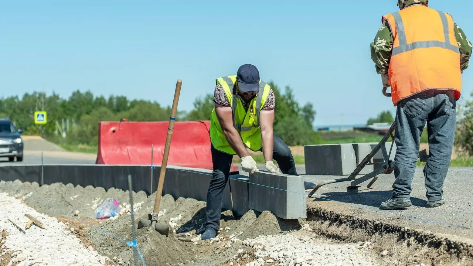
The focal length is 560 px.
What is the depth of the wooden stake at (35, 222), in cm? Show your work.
Opposite edges: (25, 226), (44, 226)
Physical size ≈ 23.3 cm
Apparent size = 44 − 25 = 19 px
Depth = focal length × physical size ÷ apparent size = 560 × 23.3 ÷ 19 = 686.7 cm
